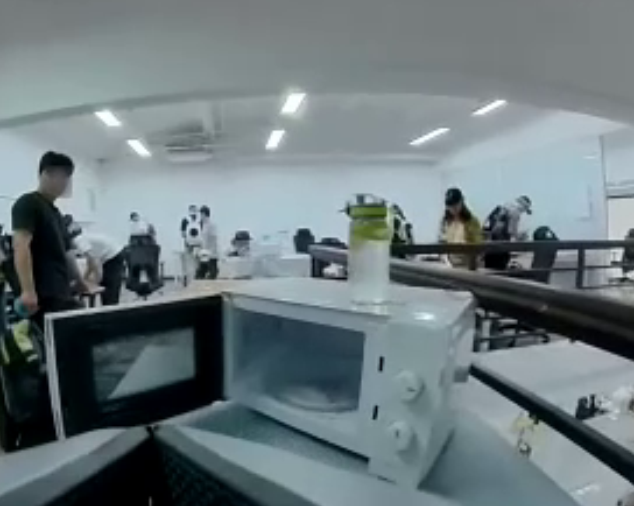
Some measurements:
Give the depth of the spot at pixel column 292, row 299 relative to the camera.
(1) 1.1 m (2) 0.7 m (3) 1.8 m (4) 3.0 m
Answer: (2) 0.7 m
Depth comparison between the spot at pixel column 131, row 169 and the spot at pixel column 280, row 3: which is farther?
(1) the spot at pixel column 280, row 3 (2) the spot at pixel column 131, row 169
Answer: (2) the spot at pixel column 131, row 169
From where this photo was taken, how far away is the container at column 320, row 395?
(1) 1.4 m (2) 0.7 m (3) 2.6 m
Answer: (2) 0.7 m
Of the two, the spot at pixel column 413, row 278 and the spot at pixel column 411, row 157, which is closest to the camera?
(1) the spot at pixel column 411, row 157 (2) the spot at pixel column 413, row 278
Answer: (2) the spot at pixel column 413, row 278
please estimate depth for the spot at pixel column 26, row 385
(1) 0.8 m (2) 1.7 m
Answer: (1) 0.8 m
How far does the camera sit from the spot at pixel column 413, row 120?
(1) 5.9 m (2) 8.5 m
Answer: (1) 5.9 m
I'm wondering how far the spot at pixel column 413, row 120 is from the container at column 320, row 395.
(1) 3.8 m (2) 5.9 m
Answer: (2) 5.9 m
